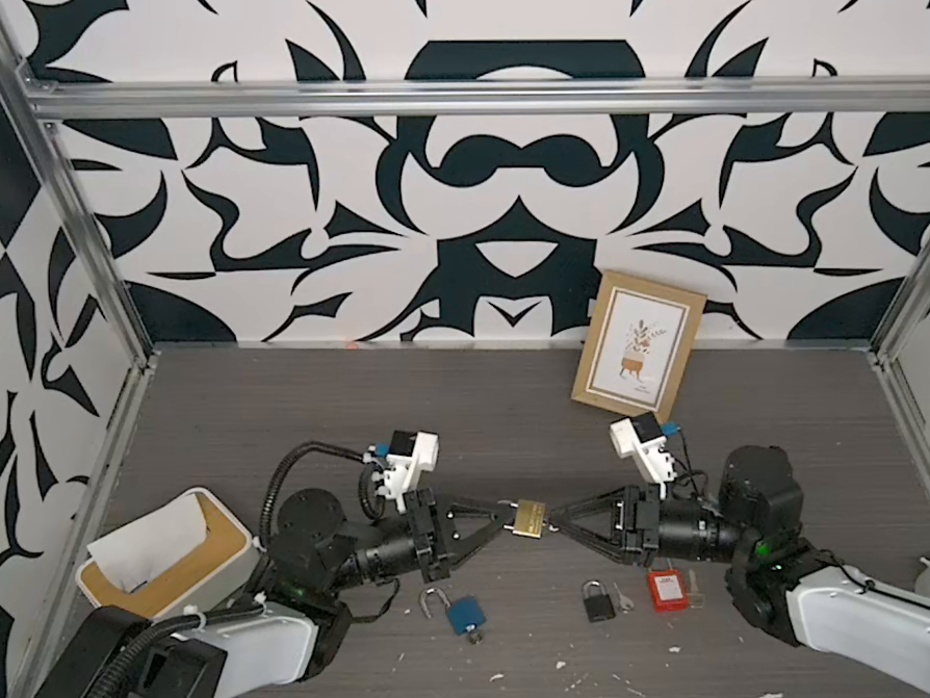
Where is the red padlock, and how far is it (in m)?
(668, 590), 0.961 m
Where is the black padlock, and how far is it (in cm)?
(598, 603), 96.3 cm
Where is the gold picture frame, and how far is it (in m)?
(639, 343), 1.118 m
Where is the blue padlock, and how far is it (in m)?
(463, 612), 0.961 m
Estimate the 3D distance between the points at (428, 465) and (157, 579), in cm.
37.1
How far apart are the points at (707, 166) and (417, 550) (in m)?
0.68
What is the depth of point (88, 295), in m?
1.15
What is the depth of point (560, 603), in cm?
96.0
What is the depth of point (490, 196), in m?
1.08
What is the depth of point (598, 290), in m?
1.10
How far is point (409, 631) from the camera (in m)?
0.94
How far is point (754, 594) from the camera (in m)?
0.69
